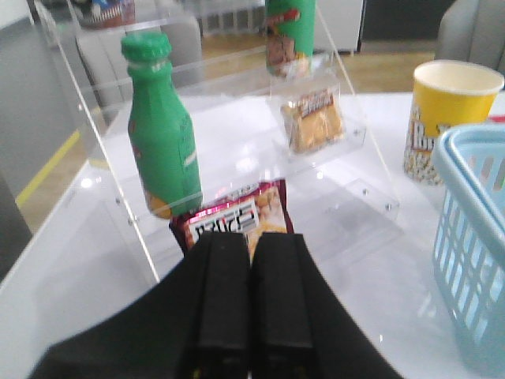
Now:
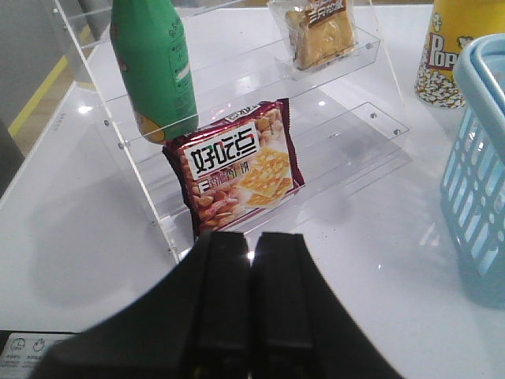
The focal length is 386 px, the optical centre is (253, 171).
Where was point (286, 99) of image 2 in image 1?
[283, 180]
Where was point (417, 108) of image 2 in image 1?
[405, 184]
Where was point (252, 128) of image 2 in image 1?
[251, 205]
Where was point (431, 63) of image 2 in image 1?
[415, 146]
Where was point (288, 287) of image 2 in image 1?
on the gripper
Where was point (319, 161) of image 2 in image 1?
[316, 235]
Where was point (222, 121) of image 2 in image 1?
[224, 199]
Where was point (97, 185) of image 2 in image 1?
[104, 260]
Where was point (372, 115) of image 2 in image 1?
[364, 191]
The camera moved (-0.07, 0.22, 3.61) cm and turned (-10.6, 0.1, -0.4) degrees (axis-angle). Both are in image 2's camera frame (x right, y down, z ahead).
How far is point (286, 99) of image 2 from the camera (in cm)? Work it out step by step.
Match in image 1: (283, 180)
Lens distortion: small
With the camera's turn undone = (283, 180) rotated by (10.6, -0.1, 0.4) degrees = (283, 108)
Disparity in y = 108 - 99 = 9 px, too small to triangulate
Depth: about 42.1 cm
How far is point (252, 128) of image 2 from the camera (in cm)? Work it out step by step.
Match in image 1: (251, 205)
Lens distortion: small
With the camera's turn undone = (251, 205) rotated by (10.6, -0.1, 0.4) degrees = (250, 133)
Disparity in y = 133 - 128 = 5 px, too small to triangulate
Depth: about 39.9 cm
